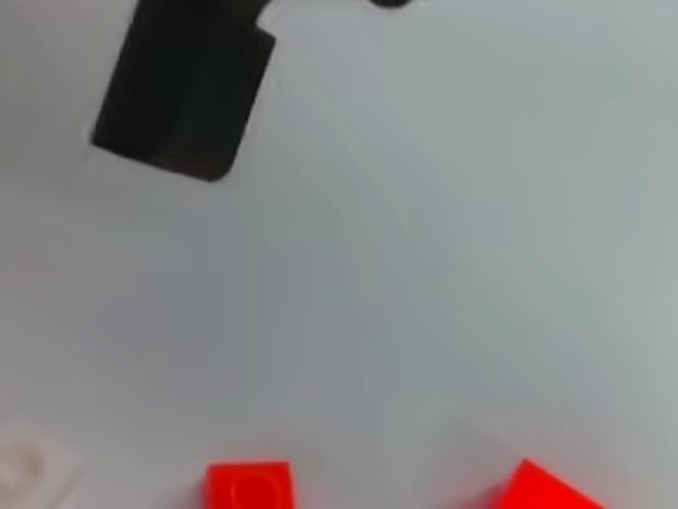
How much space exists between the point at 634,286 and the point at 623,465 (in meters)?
0.043

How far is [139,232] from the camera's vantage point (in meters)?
0.290

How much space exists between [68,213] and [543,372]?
101mm

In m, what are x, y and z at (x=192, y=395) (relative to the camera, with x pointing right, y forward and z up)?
(-0.028, 0.276, -0.027)

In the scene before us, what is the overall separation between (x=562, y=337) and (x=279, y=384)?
6.2 cm

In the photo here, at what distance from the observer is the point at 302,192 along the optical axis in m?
0.303

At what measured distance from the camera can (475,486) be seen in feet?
0.917

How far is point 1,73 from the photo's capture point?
30.2 cm

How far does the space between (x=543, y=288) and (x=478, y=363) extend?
0.025 meters

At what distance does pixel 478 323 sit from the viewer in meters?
0.297

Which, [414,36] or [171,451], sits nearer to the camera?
[171,451]

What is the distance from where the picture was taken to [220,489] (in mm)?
263

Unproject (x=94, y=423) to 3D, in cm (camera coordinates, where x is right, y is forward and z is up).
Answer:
(-4.6, 27.0, -3.2)

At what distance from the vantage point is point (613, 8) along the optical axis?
0.349 meters

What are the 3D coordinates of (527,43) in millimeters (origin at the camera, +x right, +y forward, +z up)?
(44, 337, 50)

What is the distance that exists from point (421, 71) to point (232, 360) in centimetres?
8.6

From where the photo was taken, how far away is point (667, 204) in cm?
32.2

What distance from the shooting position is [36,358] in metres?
0.273
